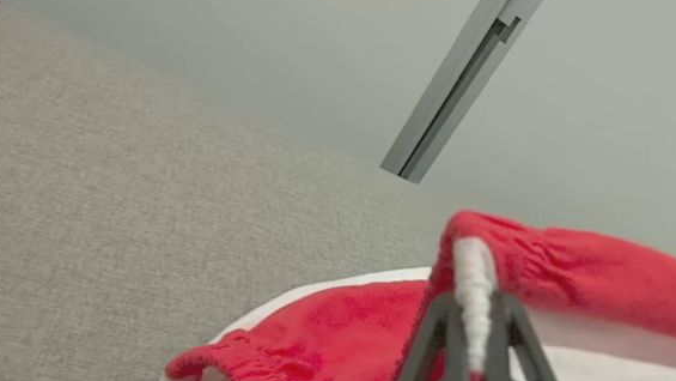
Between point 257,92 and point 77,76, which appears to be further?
point 257,92

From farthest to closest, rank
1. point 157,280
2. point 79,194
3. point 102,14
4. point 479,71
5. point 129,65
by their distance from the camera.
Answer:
point 479,71
point 102,14
point 129,65
point 79,194
point 157,280

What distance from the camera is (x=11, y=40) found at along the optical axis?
37.0cm

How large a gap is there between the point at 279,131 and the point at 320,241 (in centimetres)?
14.2

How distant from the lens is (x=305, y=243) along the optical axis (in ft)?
1.030

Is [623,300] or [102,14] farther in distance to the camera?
[102,14]

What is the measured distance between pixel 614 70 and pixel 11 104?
2.209 feet

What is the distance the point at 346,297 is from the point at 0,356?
0.379 ft

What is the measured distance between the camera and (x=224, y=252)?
0.918 ft

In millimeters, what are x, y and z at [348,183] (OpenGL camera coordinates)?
(7, 4, -411)

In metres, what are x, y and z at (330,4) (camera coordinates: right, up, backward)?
(-0.006, 0.202, -0.682)

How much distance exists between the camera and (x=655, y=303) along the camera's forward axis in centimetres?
10.9

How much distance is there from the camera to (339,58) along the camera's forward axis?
2.345ft

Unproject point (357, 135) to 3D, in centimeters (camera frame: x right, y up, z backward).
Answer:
(2.4, 6.7, -76.5)

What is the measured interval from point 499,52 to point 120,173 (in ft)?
1.784

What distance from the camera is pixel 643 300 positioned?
0.108m

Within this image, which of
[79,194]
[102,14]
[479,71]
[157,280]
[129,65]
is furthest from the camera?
[479,71]

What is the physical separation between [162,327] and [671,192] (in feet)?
2.749

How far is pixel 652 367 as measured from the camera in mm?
110

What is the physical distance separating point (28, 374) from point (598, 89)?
731mm

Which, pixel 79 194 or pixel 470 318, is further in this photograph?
pixel 79 194

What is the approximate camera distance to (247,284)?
0.877ft

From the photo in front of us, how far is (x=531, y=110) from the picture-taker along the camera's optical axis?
0.767 metres
